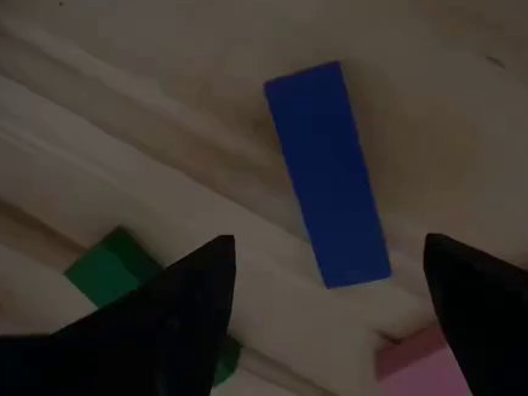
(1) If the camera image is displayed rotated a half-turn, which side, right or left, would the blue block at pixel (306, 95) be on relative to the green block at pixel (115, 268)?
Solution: left
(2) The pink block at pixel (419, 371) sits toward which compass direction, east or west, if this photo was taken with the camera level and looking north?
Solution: east
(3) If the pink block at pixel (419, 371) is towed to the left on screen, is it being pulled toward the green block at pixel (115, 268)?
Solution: yes
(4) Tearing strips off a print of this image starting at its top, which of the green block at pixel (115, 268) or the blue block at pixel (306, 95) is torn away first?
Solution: the blue block
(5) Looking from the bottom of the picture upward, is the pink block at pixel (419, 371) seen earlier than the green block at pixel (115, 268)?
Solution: yes
